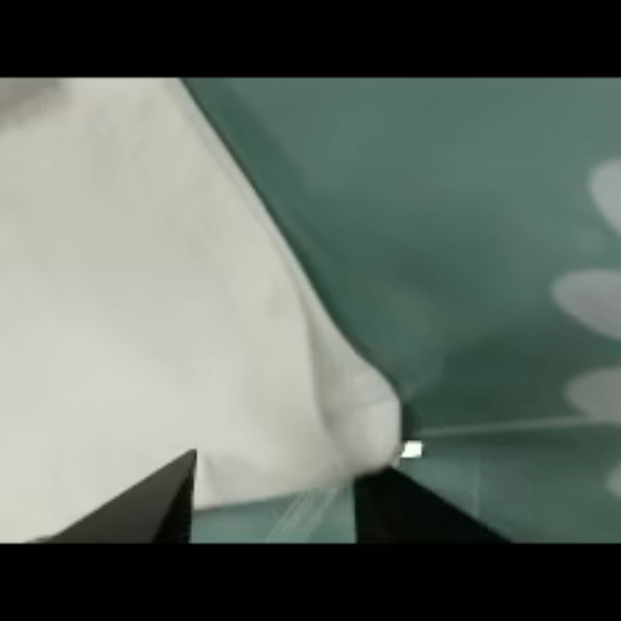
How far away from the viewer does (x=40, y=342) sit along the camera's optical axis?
230 millimetres

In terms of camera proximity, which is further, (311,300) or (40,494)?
(40,494)

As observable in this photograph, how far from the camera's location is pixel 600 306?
12.5 centimetres

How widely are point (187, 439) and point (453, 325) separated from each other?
0.10 m

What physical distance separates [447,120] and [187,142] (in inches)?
2.56

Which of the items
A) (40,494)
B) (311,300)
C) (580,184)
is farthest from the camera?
(40,494)

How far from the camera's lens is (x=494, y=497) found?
16.7cm

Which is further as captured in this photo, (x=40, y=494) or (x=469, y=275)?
(x=40, y=494)

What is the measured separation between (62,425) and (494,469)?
161 mm

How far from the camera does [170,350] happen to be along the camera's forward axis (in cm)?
19.7

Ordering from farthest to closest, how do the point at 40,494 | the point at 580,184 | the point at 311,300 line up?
the point at 40,494 > the point at 311,300 > the point at 580,184

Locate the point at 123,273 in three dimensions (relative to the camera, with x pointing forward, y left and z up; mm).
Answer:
(193, 44, 22)

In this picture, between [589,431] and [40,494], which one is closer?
[589,431]

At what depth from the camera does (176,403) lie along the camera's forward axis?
20.7 centimetres

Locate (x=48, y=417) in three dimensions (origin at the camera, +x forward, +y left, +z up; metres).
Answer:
(0.249, 0.086, -0.028)

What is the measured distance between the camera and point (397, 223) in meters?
0.14

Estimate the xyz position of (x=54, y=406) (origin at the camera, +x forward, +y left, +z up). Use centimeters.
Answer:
(24.3, 8.3, -2.3)

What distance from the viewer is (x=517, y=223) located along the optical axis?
124 millimetres

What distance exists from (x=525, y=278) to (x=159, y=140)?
9.4cm

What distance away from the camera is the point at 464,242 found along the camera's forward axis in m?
0.13

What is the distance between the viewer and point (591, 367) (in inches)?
5.22

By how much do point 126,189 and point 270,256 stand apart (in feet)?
0.15

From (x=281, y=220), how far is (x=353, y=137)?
30 millimetres
